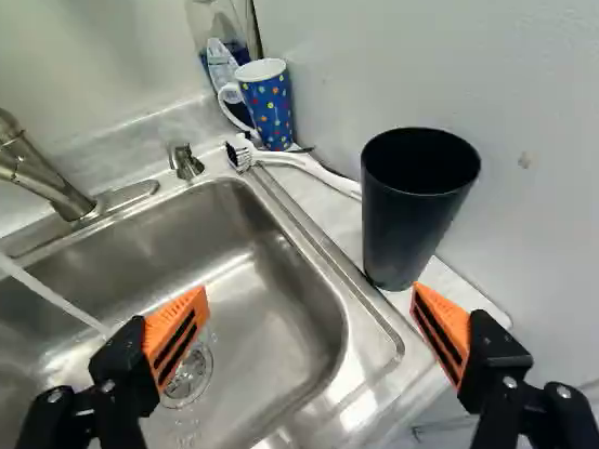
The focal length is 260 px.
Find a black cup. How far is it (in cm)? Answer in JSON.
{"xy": [420, 171], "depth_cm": 24.2}
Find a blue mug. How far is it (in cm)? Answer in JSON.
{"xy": [261, 79], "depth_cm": 39.9}
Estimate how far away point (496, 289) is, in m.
0.272
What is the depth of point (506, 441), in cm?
8.3
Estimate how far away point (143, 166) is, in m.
0.525
